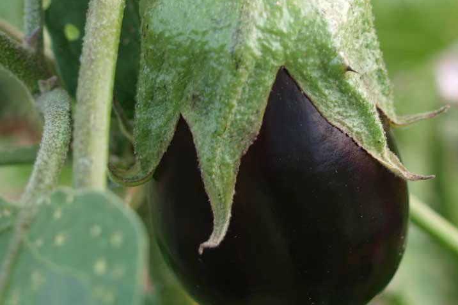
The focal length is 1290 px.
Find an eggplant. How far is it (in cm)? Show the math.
Pixel: (283, 224)
Edges: (153, 226), (407, 221)
Apparent size = sqrt((407 - 153)^2 + (226 - 221)^2) = 254 px
Actual size: about 7.4 cm
Depth = focal length * actual size / apparent size = 1290 * 7.4 / 254 = 37.6 cm
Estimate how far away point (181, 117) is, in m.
0.37
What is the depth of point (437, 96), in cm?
83.2
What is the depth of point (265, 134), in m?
0.37
